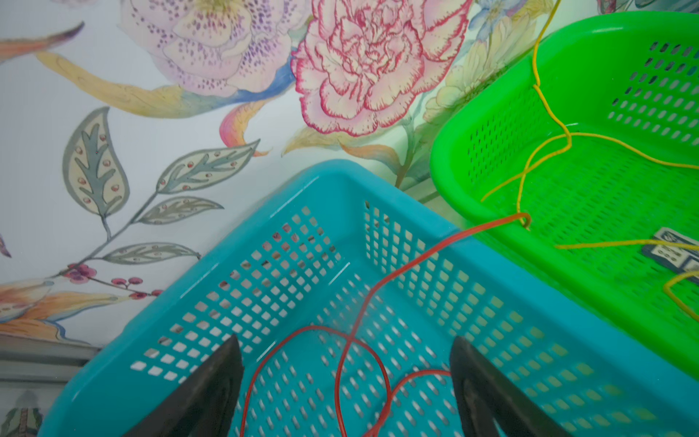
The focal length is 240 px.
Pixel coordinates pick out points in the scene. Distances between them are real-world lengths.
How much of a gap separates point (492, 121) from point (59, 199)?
35.1cm

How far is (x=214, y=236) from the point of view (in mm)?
257

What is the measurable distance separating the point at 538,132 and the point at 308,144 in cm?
25.9

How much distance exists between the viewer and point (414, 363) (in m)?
0.203

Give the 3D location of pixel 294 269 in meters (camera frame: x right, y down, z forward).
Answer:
(-0.048, 0.049, 0.227)

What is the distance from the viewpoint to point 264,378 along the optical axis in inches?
8.91

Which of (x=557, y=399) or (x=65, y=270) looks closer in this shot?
(x=557, y=399)

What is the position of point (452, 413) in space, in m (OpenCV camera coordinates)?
(0.079, 0.139, 0.181)

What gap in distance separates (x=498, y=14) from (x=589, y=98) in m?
0.146

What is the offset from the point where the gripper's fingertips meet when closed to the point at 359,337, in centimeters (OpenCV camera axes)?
(1.2, 5.7, 12.9)

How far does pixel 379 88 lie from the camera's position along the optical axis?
8.28 inches

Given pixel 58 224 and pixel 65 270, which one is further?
pixel 65 270

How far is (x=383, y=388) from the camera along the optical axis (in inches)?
7.87

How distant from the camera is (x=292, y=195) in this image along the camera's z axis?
200 mm

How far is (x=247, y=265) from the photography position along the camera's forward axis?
0.658 ft

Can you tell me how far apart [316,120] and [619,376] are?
0.729 ft

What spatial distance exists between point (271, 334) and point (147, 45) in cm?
22.6

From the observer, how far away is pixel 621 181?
23.5 centimetres

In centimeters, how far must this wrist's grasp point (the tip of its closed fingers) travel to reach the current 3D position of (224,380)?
4.3

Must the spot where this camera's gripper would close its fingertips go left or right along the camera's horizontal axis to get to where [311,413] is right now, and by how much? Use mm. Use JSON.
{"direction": "left", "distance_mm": 29}

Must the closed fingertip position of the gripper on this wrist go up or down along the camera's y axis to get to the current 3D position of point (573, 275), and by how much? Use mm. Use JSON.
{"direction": "up", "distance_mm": 21}

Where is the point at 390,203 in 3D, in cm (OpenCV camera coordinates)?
(3.0, -0.6, 16.8)

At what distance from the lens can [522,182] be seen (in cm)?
24.9

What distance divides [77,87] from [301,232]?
6.35 inches

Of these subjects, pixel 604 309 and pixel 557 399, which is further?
pixel 557 399

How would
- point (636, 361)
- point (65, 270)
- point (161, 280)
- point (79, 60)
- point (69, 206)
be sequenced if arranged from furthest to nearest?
point (161, 280)
point (65, 270)
point (69, 206)
point (79, 60)
point (636, 361)

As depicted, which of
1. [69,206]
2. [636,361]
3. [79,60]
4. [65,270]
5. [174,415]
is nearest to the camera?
[174,415]
